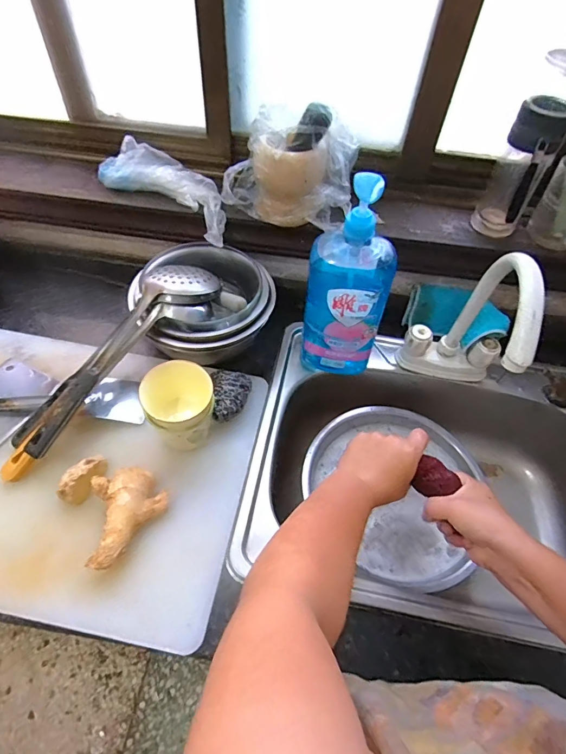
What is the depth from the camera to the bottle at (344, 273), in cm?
55.9
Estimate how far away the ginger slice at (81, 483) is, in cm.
49.9
